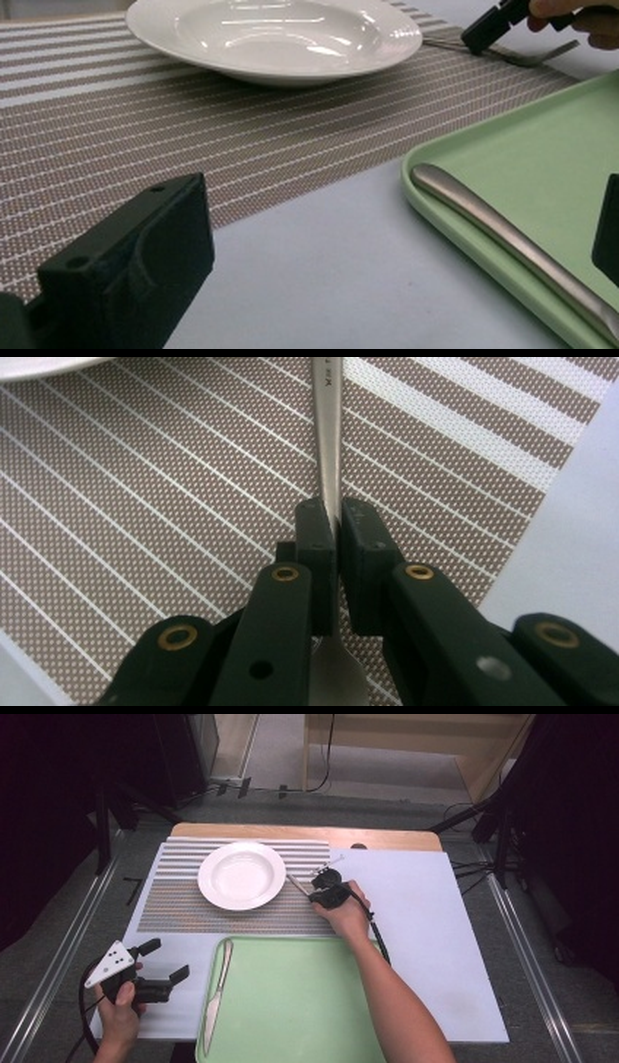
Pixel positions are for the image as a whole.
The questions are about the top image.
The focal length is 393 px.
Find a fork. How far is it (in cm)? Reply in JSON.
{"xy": [518, 53], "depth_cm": 39.8}
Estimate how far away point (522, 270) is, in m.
0.17
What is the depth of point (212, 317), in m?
0.14
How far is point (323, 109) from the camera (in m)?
0.26
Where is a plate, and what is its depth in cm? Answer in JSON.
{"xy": [273, 28], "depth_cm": 34.4}
